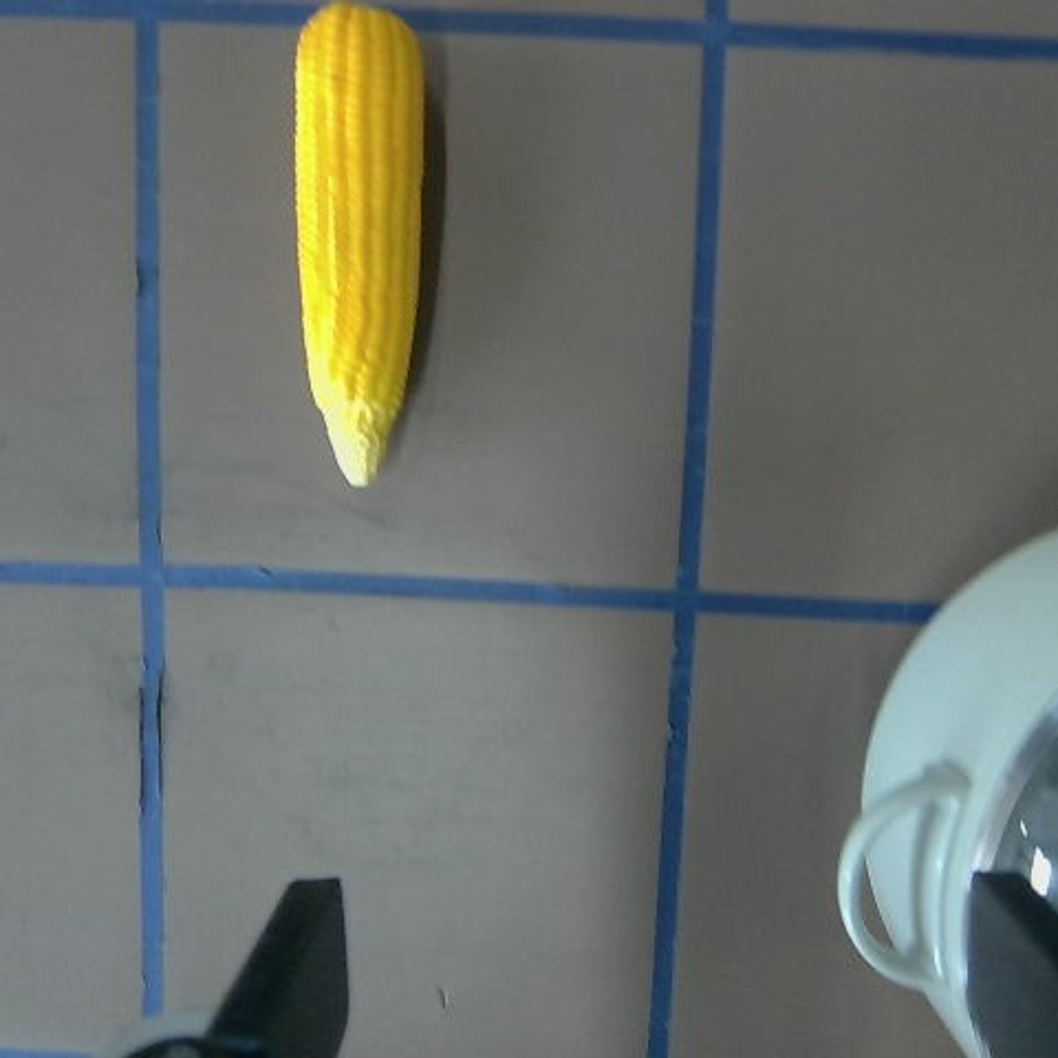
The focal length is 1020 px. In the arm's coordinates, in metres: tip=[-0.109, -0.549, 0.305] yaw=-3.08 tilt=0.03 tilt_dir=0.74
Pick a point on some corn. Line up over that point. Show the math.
Corn: at (358, 144)
Where the gripper would land: (609, 575)
Offset right in the picture ≈ -0.100 m
Offset up in the picture ≈ 0.182 m
Picture right, in the arm's axes = (cos(yaw), sin(yaw)) = (cos(-3.08), sin(-3.08)) = (-0.998, -0.062)
Picture up, in the arm's axes = (-sin(yaw), cos(yaw)) = (0.062, -0.998)
Move = offset right * picture right + offset up * picture up = -0.100 * (-0.998, -0.062) + 0.182 * (0.062, -0.998) = (0.111, -0.175) m
Target = tip + move = (-0.109, -0.549) + (0.111, -0.175) = (0.002, -0.724) m
Distance to move = sqrt(0.111^2 + (-0.175)^2) = 0.207 m
Lined up before the move (within 0.02 m)? 0.207 >= 0.02, so no
